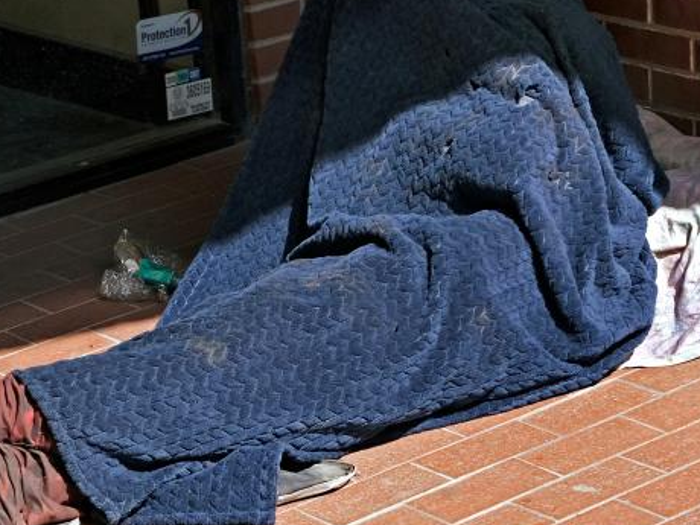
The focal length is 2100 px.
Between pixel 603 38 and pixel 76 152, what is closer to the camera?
pixel 603 38

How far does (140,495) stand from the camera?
4.19 m

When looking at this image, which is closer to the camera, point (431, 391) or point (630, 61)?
point (431, 391)

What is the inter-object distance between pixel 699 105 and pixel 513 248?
0.97m

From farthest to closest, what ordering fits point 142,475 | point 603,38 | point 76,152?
point 76,152 → point 603,38 → point 142,475

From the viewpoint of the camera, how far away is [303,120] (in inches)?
201

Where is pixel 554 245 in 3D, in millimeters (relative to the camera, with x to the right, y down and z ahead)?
(440, -37, 4579)

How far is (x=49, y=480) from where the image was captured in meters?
4.18

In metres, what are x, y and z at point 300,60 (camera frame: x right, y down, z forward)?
(-0.12, -0.50, 5.20)

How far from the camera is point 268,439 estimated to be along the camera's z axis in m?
4.29

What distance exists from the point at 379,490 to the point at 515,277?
0.60 m

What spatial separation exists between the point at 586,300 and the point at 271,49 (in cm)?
207

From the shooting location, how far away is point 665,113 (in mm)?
5407

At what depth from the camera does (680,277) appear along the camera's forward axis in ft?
15.9

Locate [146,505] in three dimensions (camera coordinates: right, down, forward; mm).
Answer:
(-407, 488, 4215)

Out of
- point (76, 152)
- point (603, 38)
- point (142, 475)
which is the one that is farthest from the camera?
point (76, 152)

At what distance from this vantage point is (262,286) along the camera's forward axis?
450 centimetres

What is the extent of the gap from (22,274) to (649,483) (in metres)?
2.02

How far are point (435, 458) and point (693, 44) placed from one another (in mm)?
1466

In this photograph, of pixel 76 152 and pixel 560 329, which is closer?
pixel 560 329

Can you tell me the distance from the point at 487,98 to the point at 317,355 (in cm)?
79

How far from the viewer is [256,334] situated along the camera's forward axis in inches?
171

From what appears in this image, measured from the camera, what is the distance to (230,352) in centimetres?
431
